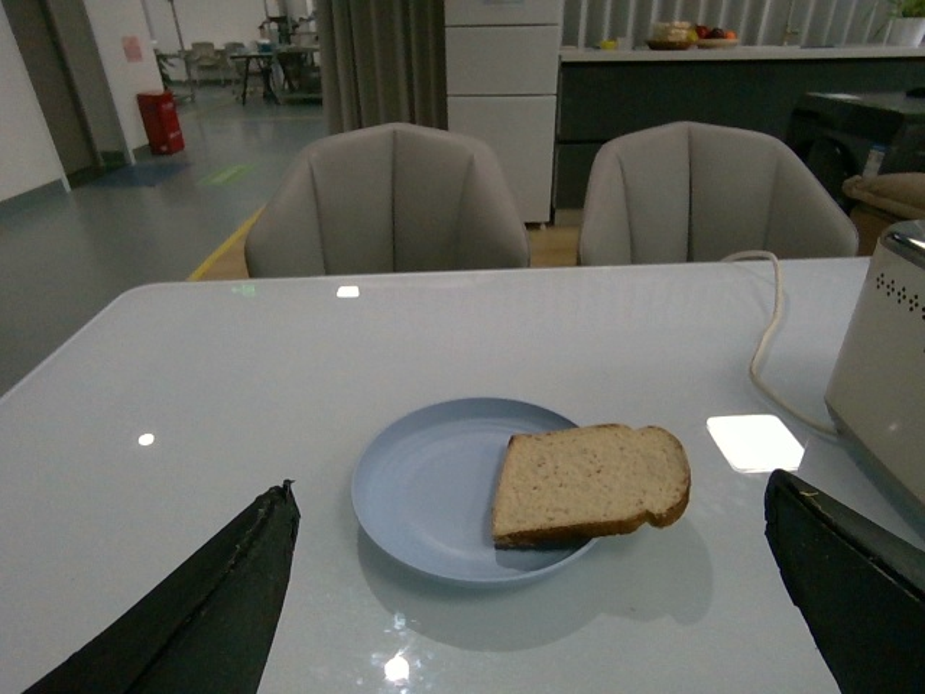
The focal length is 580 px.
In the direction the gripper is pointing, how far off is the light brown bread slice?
About 22.6 centimetres, forward only.

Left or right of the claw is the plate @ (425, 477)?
Confirmed: left.

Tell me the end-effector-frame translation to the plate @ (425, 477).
It's 3.8 centimetres left, 25.1 centimetres down and 27.9 centimetres forward in the gripper's frame.

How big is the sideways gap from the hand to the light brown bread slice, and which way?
Estimate: 7.6 centimetres right.

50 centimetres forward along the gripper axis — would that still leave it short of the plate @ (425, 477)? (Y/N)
N

